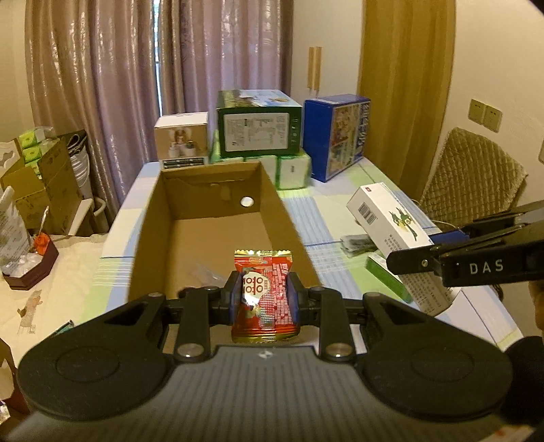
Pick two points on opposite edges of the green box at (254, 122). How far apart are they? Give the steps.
Physical size ≈ 19.9 cm
Edges: (217, 124), (301, 120)
Size in pixels = sqrt((301 - 217)^2 + (124 - 120)^2) = 84 px
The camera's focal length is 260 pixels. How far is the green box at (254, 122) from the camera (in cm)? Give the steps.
Distance from the camera = focal length * physical size / size in pixels = 260 * 19.9 / 84 = 61.6 cm
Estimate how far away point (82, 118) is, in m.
1.239
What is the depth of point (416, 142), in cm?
95.7
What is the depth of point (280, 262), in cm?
16.2
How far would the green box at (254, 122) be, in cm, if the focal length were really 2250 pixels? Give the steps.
Distance from the camera = focal length * physical size / size in pixels = 2250 * 19.9 / 84 = 533.0 cm
